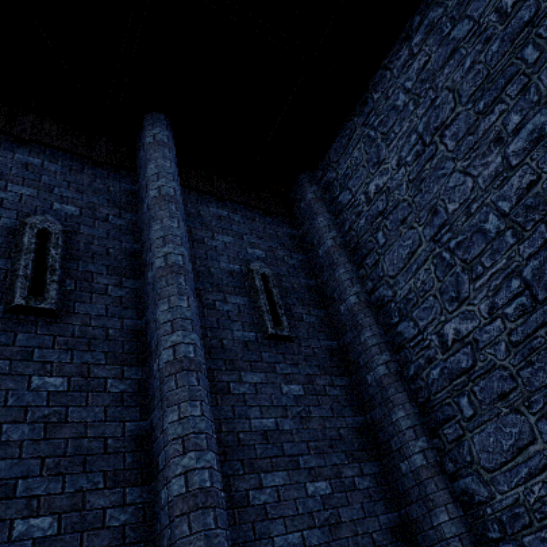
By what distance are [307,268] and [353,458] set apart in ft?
13.3

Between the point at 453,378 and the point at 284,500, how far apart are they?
2.86 m

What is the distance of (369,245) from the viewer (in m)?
8.09

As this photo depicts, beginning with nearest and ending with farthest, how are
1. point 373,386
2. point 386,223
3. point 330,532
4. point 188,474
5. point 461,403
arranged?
point 188,474 < point 330,532 < point 461,403 < point 373,386 < point 386,223

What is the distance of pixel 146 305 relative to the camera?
622cm

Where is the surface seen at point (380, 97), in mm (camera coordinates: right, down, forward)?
(2164, -3455, 8630)

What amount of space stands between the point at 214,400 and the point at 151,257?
2.20 meters

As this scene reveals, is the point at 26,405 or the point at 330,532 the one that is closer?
the point at 26,405

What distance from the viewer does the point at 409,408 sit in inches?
245

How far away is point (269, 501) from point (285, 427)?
3.54 feet

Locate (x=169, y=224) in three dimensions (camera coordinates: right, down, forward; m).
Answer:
(-1.45, -0.68, 6.59)

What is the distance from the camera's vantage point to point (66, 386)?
16.9ft

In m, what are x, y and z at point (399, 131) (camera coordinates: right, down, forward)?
(2.36, -2.60, 7.94)

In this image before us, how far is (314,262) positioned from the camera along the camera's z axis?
9.04m

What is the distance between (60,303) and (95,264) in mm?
919

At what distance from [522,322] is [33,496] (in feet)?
18.7

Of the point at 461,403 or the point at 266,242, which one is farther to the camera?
the point at 266,242

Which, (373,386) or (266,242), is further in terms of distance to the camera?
(266,242)

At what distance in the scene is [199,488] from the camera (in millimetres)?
4119

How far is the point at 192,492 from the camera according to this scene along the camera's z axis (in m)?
4.11

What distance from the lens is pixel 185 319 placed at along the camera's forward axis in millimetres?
5504

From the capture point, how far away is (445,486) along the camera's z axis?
17.9ft

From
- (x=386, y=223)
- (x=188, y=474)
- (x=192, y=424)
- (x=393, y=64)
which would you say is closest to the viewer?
(x=188, y=474)
